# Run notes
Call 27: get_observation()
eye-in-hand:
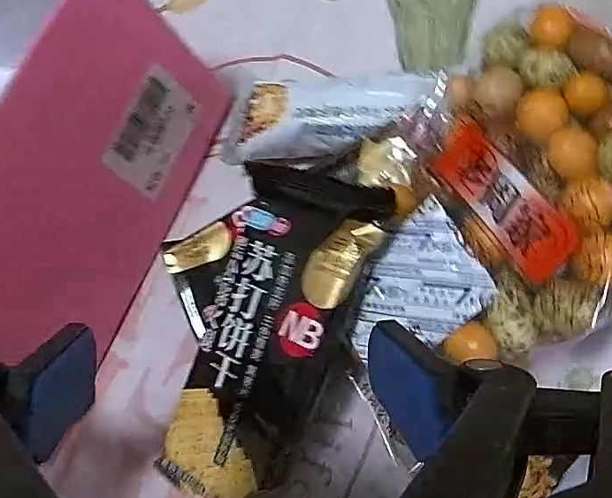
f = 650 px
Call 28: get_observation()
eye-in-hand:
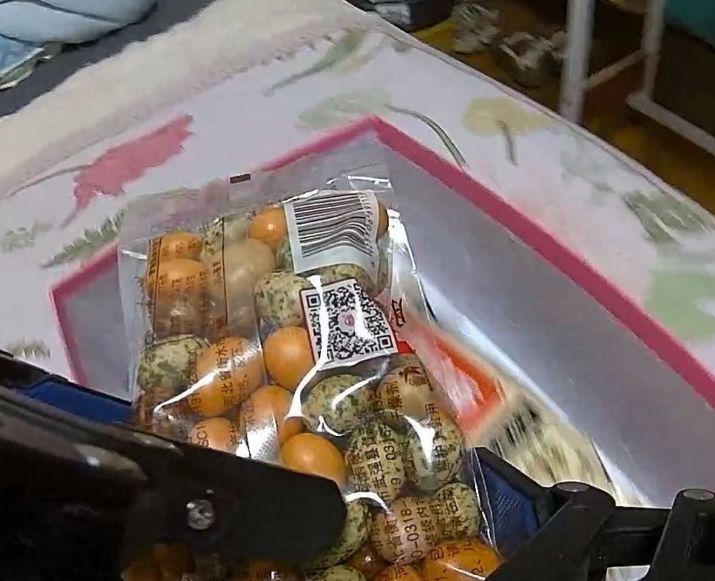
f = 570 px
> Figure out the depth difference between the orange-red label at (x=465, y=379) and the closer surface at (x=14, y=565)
0.165 metres
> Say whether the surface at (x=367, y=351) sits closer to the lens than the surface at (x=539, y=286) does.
Yes
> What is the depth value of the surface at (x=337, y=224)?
0.160 metres
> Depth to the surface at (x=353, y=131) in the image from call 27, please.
0.247 metres
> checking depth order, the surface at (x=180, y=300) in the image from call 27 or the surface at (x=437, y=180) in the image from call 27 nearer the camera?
The surface at (x=437, y=180) in the image from call 27
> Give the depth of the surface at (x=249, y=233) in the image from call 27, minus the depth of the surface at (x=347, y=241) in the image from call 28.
0.072 metres
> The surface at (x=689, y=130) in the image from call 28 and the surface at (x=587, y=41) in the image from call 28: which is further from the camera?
The surface at (x=689, y=130) in the image from call 28
